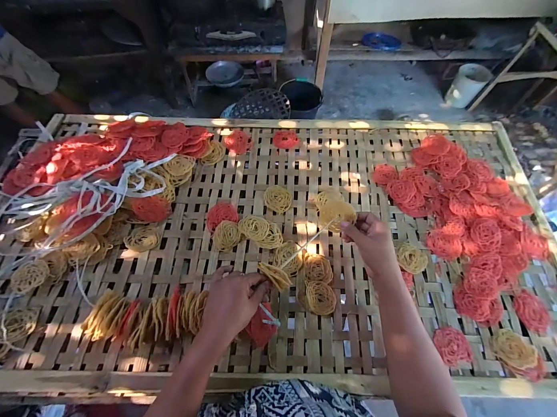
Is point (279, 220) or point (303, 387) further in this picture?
point (279, 220)

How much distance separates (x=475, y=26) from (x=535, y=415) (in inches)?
87.85

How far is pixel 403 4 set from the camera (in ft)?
4.866

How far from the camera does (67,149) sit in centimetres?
58.4

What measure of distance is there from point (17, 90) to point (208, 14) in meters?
1.223

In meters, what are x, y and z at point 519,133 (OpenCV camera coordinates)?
(1.774, -0.551, 1.846)

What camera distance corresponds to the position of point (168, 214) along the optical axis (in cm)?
56.3

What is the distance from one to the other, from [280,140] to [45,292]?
22.99 inches

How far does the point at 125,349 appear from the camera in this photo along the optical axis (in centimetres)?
44.1

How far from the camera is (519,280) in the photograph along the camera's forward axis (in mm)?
503

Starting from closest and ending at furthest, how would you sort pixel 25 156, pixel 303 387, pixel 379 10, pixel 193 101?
pixel 303 387 < pixel 25 156 < pixel 379 10 < pixel 193 101

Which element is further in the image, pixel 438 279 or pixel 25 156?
pixel 25 156

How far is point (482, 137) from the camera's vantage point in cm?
67.1

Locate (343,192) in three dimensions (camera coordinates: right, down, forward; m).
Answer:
(0.153, -0.037, 0.589)

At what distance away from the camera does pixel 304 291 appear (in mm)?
491

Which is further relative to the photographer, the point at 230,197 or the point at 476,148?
the point at 476,148

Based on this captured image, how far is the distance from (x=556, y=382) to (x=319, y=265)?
43.9cm

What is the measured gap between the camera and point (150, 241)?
529mm

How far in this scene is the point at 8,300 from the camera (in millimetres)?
453

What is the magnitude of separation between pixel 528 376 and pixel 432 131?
0.556 metres

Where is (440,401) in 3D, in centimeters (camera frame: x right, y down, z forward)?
(22.2, 26.6, 34.6)

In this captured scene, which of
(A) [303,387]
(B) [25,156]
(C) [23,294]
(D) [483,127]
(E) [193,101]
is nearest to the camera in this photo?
(A) [303,387]

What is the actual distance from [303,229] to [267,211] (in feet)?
0.294
